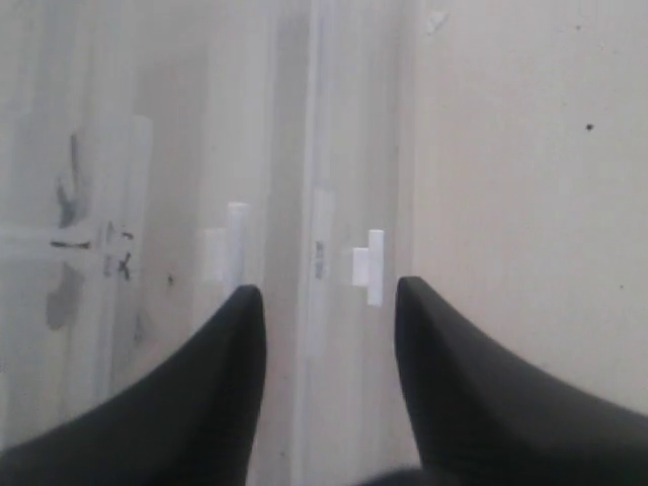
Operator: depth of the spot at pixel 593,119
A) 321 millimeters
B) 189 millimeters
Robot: B
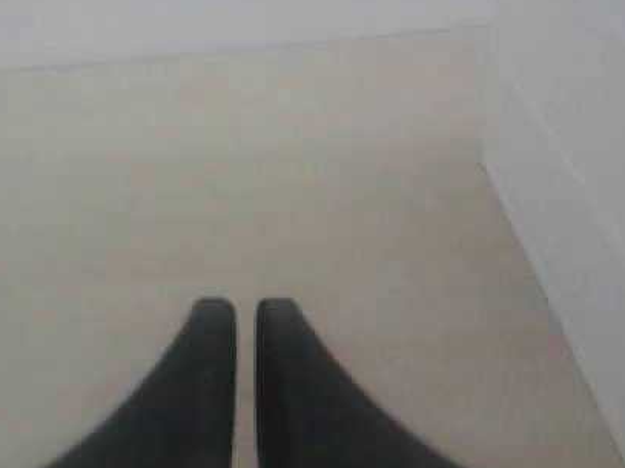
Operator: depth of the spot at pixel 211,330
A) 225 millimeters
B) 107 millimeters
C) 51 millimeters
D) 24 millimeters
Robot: B
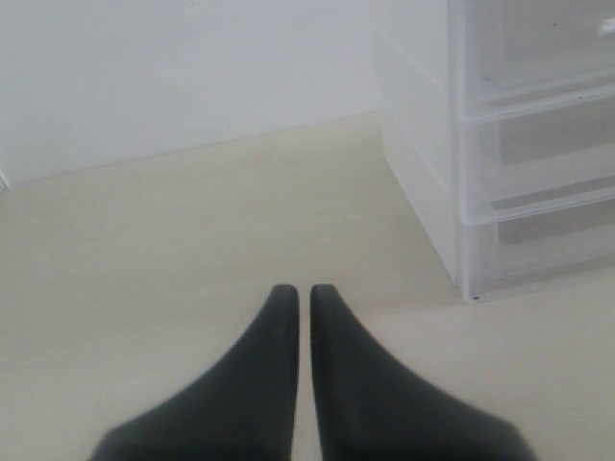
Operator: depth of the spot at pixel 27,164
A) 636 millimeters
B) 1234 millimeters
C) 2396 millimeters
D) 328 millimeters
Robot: A
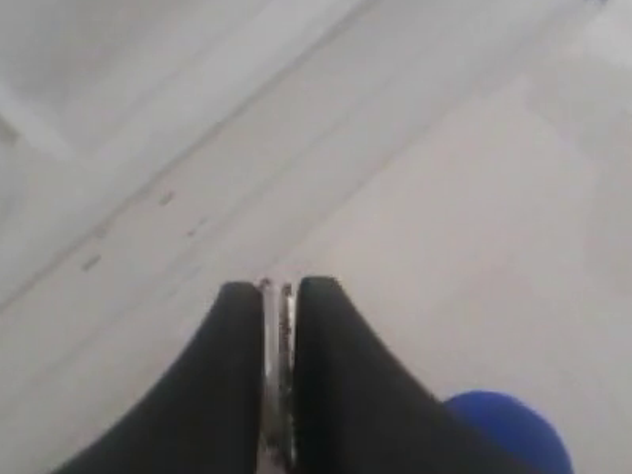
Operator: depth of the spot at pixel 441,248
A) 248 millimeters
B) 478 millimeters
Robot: A
